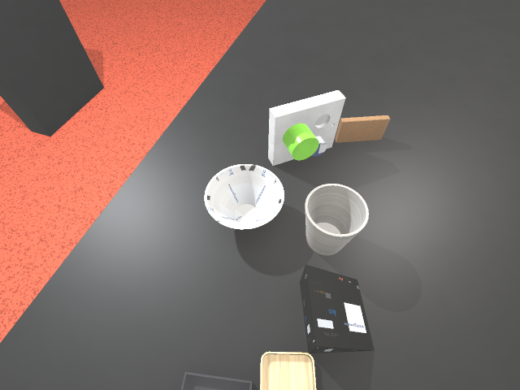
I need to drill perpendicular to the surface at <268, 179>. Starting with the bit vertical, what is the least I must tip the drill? 59°.
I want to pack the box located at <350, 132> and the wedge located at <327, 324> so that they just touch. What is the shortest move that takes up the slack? 24.5 centimetres.
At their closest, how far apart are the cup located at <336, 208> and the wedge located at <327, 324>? 3.0 centimetres.
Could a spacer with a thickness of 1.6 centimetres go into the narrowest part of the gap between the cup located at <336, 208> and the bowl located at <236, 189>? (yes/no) Yes.
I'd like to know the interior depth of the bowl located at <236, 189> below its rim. 5.0 centimetres.
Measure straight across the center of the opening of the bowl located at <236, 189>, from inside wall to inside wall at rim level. 9.9 centimetres.
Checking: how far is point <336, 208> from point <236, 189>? 14.4 centimetres.
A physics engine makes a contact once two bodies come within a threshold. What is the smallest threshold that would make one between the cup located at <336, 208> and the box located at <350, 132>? 15.7 centimetres.
